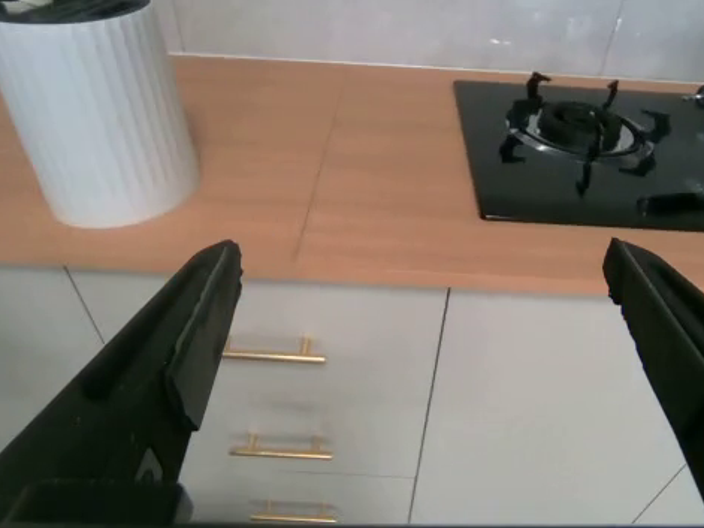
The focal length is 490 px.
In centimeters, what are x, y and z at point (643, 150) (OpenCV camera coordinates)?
(43.2, -16.9, 69.3)

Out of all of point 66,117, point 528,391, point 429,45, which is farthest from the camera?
point 429,45

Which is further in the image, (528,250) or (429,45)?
(429,45)

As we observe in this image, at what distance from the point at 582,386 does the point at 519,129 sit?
0.39m

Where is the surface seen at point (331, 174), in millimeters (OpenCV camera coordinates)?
(-26, -115, 635)

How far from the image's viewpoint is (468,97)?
83.3 cm

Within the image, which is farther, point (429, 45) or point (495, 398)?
point (429, 45)

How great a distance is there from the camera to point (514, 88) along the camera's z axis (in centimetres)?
86.7

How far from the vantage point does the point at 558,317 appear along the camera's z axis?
1.786ft

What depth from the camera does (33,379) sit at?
69.2cm

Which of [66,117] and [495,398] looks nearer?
[66,117]

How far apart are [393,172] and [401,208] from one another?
3.28 inches

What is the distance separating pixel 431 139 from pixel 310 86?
270 mm

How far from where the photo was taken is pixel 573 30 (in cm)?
88.0

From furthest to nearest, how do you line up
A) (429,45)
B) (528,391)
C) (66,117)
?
(429,45) → (528,391) → (66,117)

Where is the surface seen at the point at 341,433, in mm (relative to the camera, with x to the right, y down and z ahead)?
(-15, 259, 754)

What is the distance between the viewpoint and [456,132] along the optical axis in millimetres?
735

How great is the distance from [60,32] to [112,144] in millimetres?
99

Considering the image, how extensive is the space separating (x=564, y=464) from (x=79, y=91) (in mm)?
858

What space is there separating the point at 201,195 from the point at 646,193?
55.9cm

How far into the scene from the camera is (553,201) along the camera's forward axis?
59.0cm

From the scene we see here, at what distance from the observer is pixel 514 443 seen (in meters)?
0.76

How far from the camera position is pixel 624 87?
900 millimetres
